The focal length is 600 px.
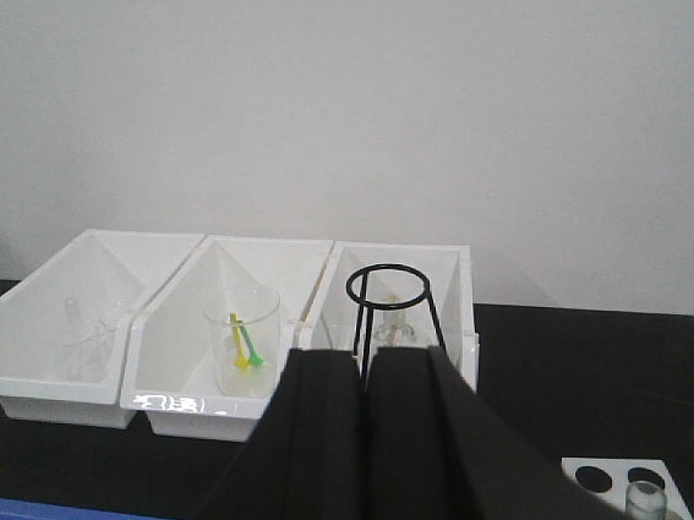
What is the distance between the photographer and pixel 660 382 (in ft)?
2.089

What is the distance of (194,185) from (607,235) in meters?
0.513

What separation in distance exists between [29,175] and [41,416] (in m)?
0.348

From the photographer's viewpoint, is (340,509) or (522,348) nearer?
(340,509)

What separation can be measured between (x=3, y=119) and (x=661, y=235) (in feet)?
2.695

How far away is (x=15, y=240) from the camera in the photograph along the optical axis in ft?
2.850

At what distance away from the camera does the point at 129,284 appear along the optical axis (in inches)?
30.28

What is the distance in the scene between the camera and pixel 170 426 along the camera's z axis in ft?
1.937

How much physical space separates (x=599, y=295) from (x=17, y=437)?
661 mm

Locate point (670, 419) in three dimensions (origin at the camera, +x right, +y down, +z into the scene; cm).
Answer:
(31.2, 15.3, 59.0)

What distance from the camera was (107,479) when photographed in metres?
0.559

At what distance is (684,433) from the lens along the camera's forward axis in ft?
1.879

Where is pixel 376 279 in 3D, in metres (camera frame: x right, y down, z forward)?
(0.031, 0.021, 0.637)

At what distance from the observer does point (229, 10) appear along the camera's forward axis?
0.667m

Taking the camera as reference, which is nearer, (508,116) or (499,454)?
(499,454)

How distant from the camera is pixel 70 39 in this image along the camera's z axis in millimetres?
715

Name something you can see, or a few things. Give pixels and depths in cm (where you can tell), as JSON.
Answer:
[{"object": "rack", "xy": [610, 480], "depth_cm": 41.7}, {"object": "slender clear test tube", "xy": [72, 313]}]
